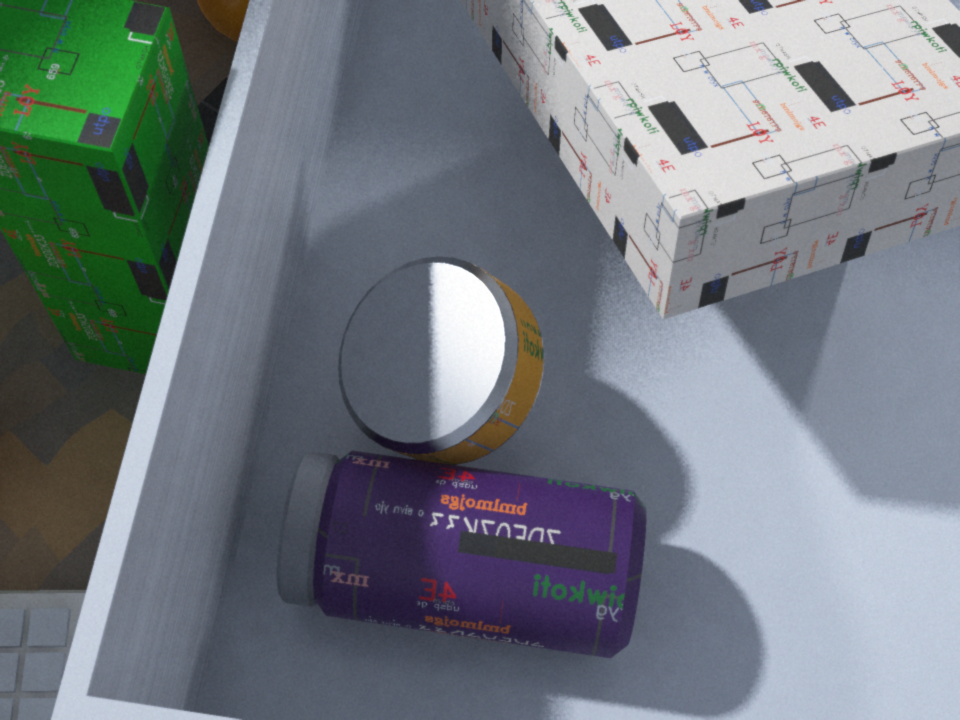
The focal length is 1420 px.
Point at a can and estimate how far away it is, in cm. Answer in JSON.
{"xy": [440, 361], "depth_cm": 58.3}
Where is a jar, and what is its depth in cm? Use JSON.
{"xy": [463, 551], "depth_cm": 56.0}
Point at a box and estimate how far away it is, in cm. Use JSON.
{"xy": [97, 166], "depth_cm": 50.2}
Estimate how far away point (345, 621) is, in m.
0.617
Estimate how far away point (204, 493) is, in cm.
55.3
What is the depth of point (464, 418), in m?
0.572
